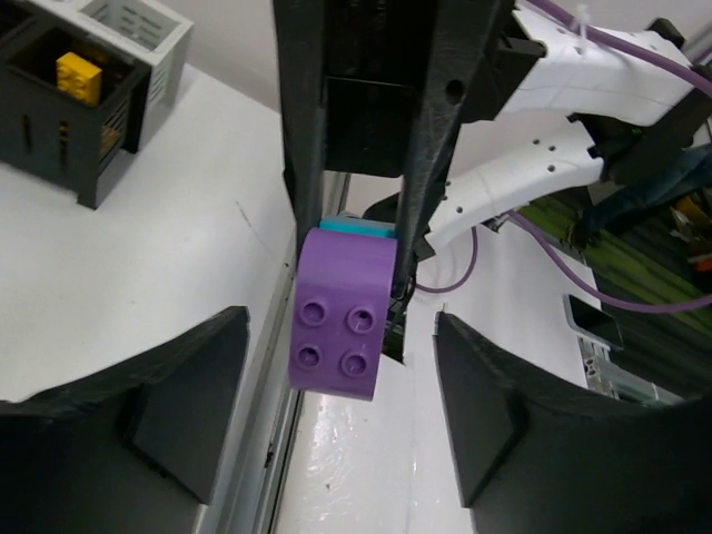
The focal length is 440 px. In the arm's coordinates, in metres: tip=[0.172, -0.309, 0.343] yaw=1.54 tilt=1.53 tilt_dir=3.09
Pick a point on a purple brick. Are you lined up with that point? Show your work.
Purple brick: pixel (339, 317)
Going straight down, the gripper lands at: (338, 319)
Offset right in the image ~ -0.001 m
Offset up in the image ~ 0.000 m
Image right, in the arm's axes = (cos(yaw), sin(yaw)) = (cos(1.54), sin(1.54)) = (0.031, 1.000)
Image up, in the arm's axes = (-sin(yaw), cos(yaw)) = (-1.000, 0.031)
Move = offset right * image right + offset up * image up = -0.001 * (0.031, 1.000) + 0.000 * (-1.000, 0.031) = (0.000, -0.001) m
Goal = tip + move = (0.172, -0.309) + (0.000, -0.001) = (0.172, -0.310) m
Distance to move = sqrt(0.000**2 + (-0.001)**2) = 0.001 m
Lined up (within 0.02 m)? 0.001 < 0.02, so yes
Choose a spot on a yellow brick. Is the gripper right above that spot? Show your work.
Yellow brick: pixel (78, 71)
Going straight down, the gripper lands at: (338, 319)
Offset right in the image ~ -0.192 m
Offset up in the image ~ 0.324 m
Image right, in the arm's axes = (cos(yaw), sin(yaw)) = (cos(1.54), sin(1.54)) = (0.031, 1.000)
Image up, in the arm's axes = (-sin(yaw), cos(yaw)) = (-1.000, 0.031)
Move = offset right * image right + offset up * image up = -0.192 * (0.031, 1.000) + 0.324 * (-1.000, 0.031) = (-0.330, -0.182) m
Goal = tip + move = (0.172, -0.309) + (-0.330, -0.182) = (-0.158, -0.491) m
Distance to move = sqrt((-0.330)**2 + (-0.182)**2) = 0.377 m
Lined up (within 0.02 m)? 0.377 >= 0.02, so no
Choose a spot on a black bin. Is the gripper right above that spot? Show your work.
Black bin: pixel (56, 134)
Going straight down, the gripper lands at: (338, 319)
Offset right in the image ~ -0.186 m
Offset up in the image ~ 0.258 m
Image right, in the arm's axes = (cos(yaw), sin(yaw)) = (cos(1.54), sin(1.54)) = (0.031, 1.000)
Image up, in the arm's axes = (-sin(yaw), cos(yaw)) = (-1.000, 0.031)
Move = offset right * image right + offset up * image up = -0.186 * (0.031, 1.000) + 0.258 * (-1.000, 0.031) = (-0.264, -0.178) m
Goal = tip + move = (0.172, -0.309) + (-0.264, -0.178) = (-0.092, -0.487) m
Distance to move = sqrt((-0.264)**2 + (-0.178)**2) = 0.318 m
Lined up (within 0.02 m)? 0.318 >= 0.02, so no
